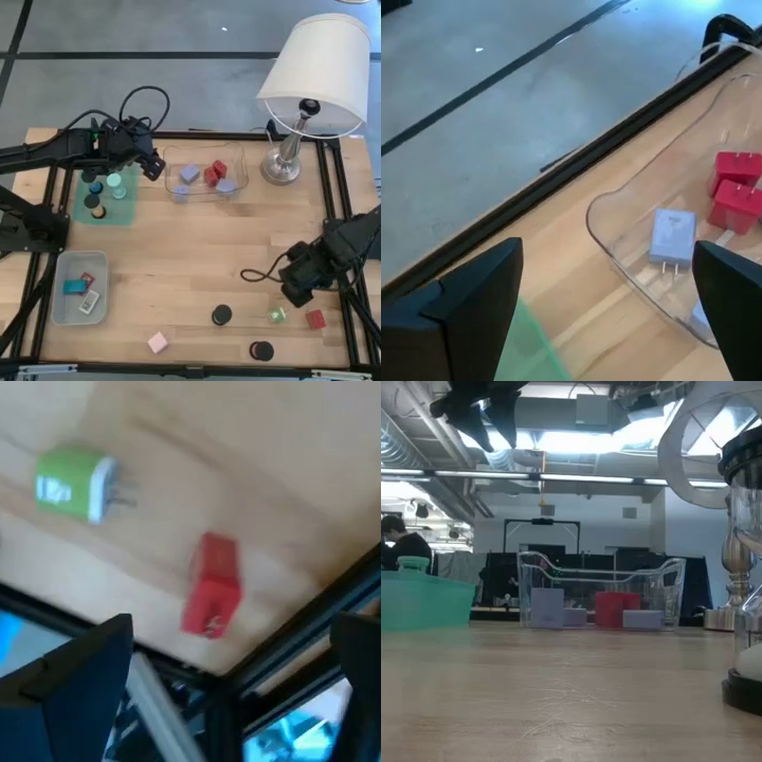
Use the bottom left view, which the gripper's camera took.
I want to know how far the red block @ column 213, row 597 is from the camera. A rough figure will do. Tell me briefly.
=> Looks like 212 millimeters.
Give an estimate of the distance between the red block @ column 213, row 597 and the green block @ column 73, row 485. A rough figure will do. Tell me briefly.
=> I'd say 103 millimeters.
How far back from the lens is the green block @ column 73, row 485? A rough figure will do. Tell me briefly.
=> Approximately 191 millimeters.
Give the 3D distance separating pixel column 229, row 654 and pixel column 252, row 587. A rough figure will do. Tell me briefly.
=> Somewhere around 86 millimeters.
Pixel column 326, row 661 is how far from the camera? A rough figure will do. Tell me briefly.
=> Depth: 298 millimeters.
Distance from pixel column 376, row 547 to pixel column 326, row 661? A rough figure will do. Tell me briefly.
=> Estimated: 114 millimeters.
